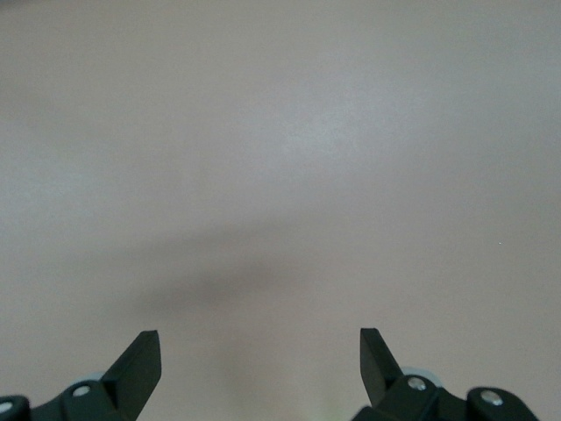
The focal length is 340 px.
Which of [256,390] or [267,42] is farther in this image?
[256,390]

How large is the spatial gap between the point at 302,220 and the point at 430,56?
374 millimetres

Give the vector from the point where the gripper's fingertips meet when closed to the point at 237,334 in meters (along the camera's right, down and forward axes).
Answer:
(-0.077, 0.180, 0.497)

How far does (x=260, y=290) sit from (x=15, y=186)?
504 millimetres

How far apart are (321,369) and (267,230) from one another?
295mm

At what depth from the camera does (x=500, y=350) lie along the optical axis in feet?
2.153

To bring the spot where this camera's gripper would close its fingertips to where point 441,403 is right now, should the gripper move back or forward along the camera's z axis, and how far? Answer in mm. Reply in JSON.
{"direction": "back", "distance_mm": 63}

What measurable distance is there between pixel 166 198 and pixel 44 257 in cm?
26.6

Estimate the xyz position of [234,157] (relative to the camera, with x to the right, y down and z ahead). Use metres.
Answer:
(-0.090, -0.101, 0.632)

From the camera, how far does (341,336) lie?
65.9 centimetres

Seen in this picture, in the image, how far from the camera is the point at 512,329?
2.144 ft

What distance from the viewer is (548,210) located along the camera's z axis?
0.631 meters

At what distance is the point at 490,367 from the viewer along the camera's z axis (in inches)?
25.98

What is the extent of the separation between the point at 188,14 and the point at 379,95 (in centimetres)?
37.0

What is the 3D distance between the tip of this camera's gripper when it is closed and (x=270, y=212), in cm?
48.3

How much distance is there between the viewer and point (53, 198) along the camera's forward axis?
63.6 cm

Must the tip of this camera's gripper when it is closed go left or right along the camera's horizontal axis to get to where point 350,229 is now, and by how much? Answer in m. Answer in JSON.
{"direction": "right", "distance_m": 0.138}

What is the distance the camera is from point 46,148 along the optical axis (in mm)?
626

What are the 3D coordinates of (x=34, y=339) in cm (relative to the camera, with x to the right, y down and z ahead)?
(-48.8, 25.2, 66.0)

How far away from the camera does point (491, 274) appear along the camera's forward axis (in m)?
0.645

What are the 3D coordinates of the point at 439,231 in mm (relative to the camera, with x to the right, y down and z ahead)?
(296, 36, 637)

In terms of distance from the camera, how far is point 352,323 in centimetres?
65.6

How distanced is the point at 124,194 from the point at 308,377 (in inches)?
19.75
